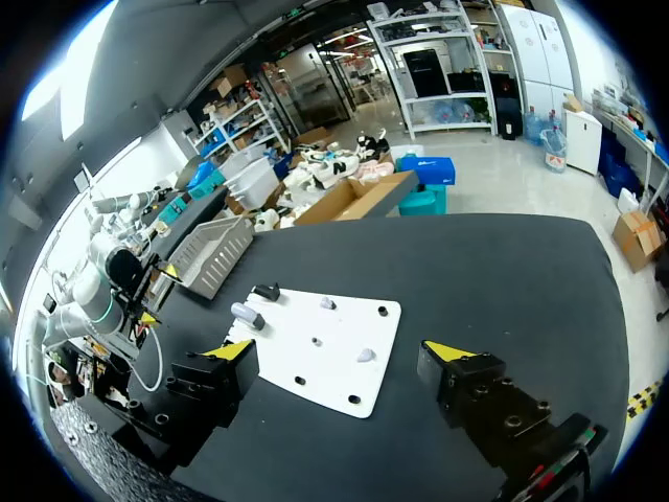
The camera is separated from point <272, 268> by 468 millimetres.
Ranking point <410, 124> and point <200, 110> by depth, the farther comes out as point <200, 110>.
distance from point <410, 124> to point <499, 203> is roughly 1814 millimetres
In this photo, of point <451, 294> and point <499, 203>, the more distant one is point <499, 203>.
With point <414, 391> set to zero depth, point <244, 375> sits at -128 millimetres.
